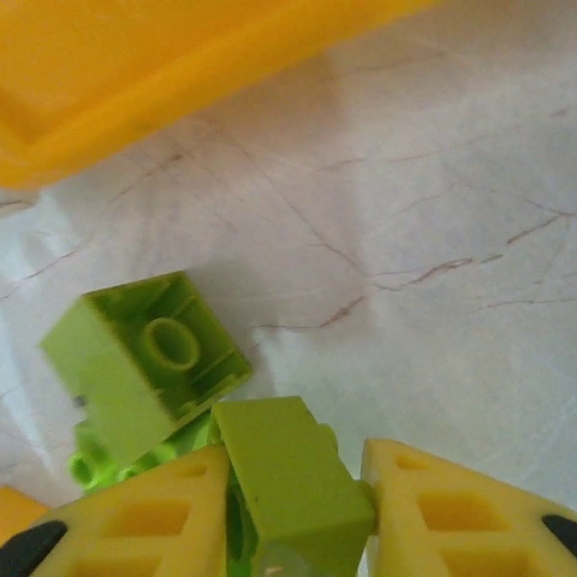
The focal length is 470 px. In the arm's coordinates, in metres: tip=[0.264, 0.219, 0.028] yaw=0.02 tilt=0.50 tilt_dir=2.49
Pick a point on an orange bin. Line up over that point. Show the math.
Orange bin: pixel (35, 89)
Spot straight below the gripper: (300, 468)
Offset right in the image ≈ -0.033 m
Offset up in the image ≈ 0.069 m
Image right, in the arm's axes = (cos(yaw), sin(yaw)) = (cos(0.02), sin(0.02)) = (1.000, 0.020)
Image up, in the arm's axes = (-sin(yaw), cos(yaw)) = (-0.020, 1.000)
Move = offset right · image right + offset up · image up = -0.033 · (1.000, 0.020) + 0.069 · (-0.020, 1.000) = (-0.034, 0.068) m
Goal = tip + move = (0.264, 0.219) + (-0.034, 0.068) = (0.230, 0.287) m
Distance to move = √((-0.034)² + 0.068²) = 0.076 m
Lined up already (within 0.02 m)? 0.076 ≥ 0.02, so no
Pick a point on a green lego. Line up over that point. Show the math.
Green lego: pixel (142, 354)
Spot straight below the gripper: (300, 468)
Offset right in the image ≈ -0.032 m
Offset up in the image ≈ 0.022 m
Image right, in the arm's axes = (cos(yaw), sin(yaw)) = (cos(0.02), sin(0.02)) = (1.000, 0.020)
Image up, in the arm's axes = (-sin(yaw), cos(yaw)) = (-0.020, 1.000)
Move = offset right · image right + offset up · image up = -0.032 · (1.000, 0.020) + 0.022 · (-0.020, 1.000) = (-0.032, 0.021) m
Goal = tip + move = (0.264, 0.219) + (-0.032, 0.021) = (0.232, 0.240) m
Distance to move = √((-0.032)² + 0.021²) = 0.038 m
Lined up already (within 0.02 m)? 0.038 ≥ 0.02, so no
